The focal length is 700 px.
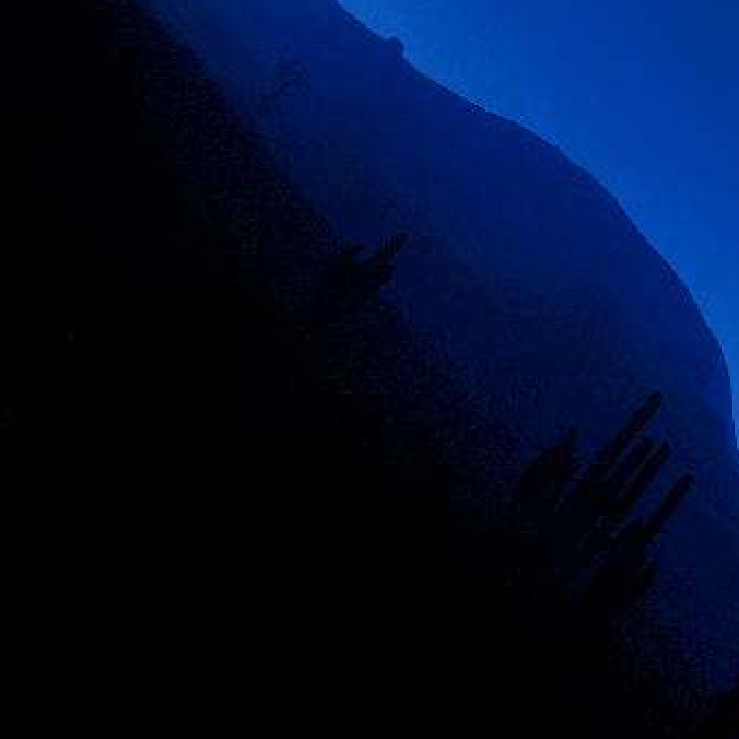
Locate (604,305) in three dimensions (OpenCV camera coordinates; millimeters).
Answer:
(23318, -6436, 66958)

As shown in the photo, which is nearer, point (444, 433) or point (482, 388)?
point (444, 433)

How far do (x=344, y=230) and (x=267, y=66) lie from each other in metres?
30.8

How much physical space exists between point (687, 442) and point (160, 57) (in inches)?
1948

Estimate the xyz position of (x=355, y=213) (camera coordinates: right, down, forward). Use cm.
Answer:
(-111, -1252, 5496)

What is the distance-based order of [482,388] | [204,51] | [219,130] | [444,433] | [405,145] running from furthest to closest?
[405,145]
[204,51]
[482,388]
[444,433]
[219,130]

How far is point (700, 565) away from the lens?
44228 mm

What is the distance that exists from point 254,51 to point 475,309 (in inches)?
1523

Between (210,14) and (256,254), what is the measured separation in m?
54.0

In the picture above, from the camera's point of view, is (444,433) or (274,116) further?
(274,116)

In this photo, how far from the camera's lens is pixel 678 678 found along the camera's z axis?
946 inches

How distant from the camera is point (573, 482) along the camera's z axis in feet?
151

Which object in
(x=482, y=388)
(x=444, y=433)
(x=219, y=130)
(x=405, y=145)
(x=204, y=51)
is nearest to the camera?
(x=219, y=130)

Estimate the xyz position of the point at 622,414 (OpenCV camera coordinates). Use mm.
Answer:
(19538, 3390, 53114)

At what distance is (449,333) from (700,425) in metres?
26.6

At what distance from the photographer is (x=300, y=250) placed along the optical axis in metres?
28.5

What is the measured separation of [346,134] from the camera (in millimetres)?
66763

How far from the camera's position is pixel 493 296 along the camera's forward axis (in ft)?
198

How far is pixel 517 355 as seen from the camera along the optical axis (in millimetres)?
54057

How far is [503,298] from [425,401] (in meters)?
33.0

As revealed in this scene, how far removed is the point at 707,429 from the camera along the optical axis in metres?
60.7

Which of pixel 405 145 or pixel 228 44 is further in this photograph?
pixel 405 145

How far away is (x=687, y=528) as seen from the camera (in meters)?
46.0
